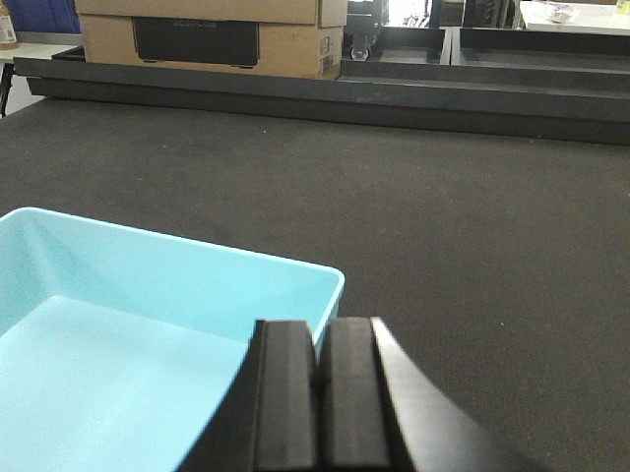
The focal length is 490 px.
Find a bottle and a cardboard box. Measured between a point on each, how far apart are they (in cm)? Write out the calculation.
Bottle: pixel (7, 33), depth: about 172.7 cm
Cardboard box: pixel (289, 38), depth: about 92.3 cm
Difference in the image plane: about 108.2 cm
Depth difference = 172.7 - 92.3 = 80.4 cm
Total distance = sqrt(difference in the image plane^2 + depth difference^2) = sqrt(108.2^2 + 80.4^2) = 134.8 cm
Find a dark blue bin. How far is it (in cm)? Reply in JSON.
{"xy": [49, 15], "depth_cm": 176.1}
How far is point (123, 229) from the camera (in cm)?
44.1
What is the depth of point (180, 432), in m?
0.380
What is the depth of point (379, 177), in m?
0.756
